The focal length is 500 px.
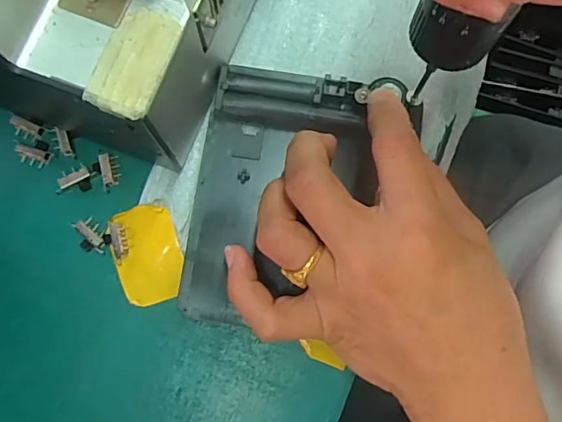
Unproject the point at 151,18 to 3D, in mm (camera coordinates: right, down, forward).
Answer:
(-50, -74, 193)

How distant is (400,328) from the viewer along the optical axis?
0.21 metres

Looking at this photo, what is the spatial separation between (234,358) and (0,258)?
128 millimetres

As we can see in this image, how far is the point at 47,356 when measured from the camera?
24.8 centimetres

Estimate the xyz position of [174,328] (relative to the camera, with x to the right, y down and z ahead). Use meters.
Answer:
(-0.053, 0.058, 0.248)

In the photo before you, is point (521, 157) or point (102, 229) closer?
point (102, 229)

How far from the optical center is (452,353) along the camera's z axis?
0.665 feet

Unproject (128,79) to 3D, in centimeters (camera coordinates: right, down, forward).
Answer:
(-5.7, -4.9, 18.9)

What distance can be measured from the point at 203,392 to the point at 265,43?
185 mm

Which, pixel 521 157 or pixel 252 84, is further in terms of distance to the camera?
pixel 521 157

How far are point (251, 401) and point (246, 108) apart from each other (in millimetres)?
145

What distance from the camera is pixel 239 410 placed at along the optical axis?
0.24 m

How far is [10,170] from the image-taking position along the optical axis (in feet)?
0.86

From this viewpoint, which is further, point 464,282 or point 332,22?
point 332,22

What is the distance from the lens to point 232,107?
25.8cm

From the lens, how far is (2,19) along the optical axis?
19.4 cm

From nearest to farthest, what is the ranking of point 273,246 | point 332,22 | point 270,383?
point 273,246 < point 270,383 < point 332,22

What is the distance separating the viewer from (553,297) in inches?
10.08

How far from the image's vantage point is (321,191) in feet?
0.67

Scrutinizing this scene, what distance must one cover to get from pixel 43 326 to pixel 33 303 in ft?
0.04

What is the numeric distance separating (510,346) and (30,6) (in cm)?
23.4

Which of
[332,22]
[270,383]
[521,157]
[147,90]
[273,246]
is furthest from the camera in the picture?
[521,157]
